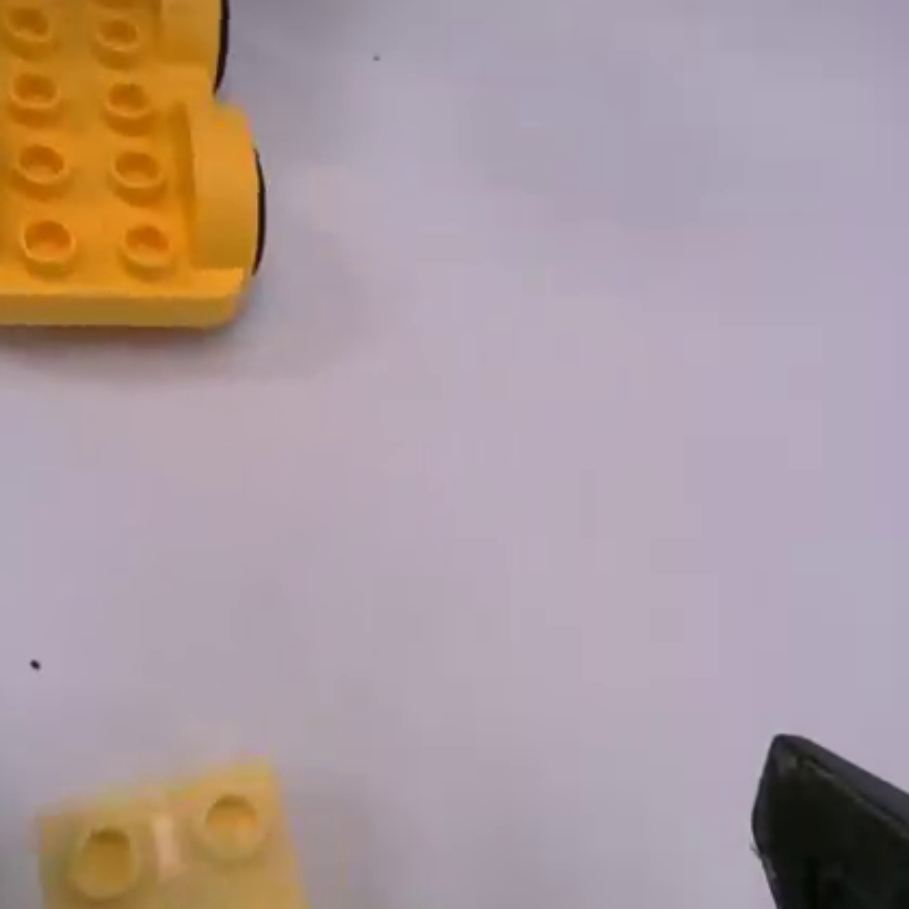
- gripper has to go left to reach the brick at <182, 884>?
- yes
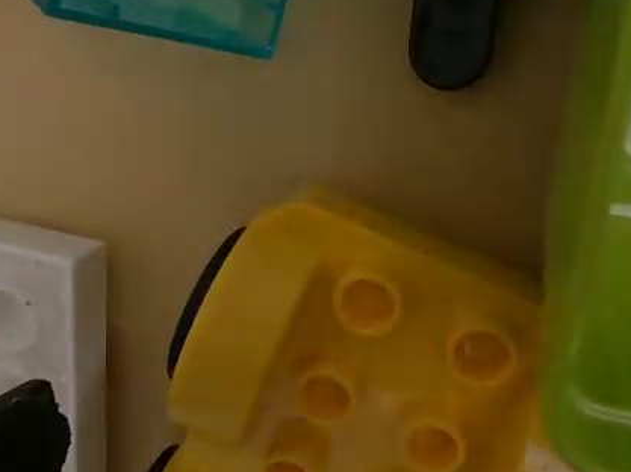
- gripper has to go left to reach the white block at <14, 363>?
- yes
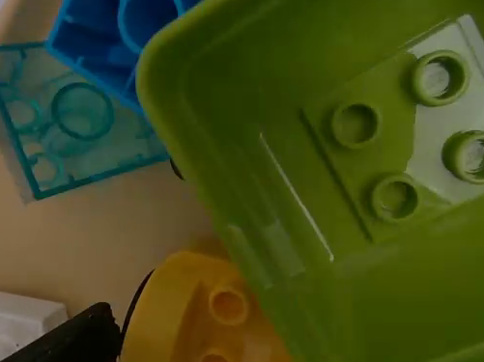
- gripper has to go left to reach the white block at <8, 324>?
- yes
